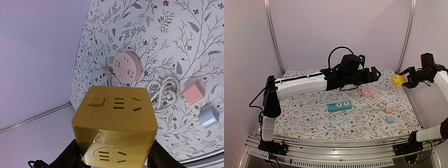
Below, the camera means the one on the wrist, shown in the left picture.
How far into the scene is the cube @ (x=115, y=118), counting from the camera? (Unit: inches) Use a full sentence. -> The camera sees the cube @ (x=115, y=118) at a depth of 3.1 in.
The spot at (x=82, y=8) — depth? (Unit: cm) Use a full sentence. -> The distance from the camera to the spot at (x=82, y=8) is 44.0 cm.
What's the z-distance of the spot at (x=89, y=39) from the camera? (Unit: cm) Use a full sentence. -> The distance from the camera to the spot at (x=89, y=39) is 51.8 cm.
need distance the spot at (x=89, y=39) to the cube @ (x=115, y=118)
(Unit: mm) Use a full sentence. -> The segment joining the spot at (x=89, y=39) and the cube @ (x=115, y=118) has a length of 506 mm.
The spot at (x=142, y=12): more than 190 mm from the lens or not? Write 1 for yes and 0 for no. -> 1
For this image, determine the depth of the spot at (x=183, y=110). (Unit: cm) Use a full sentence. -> The spot at (x=183, y=110) appears at a camera distance of 28.4 cm.
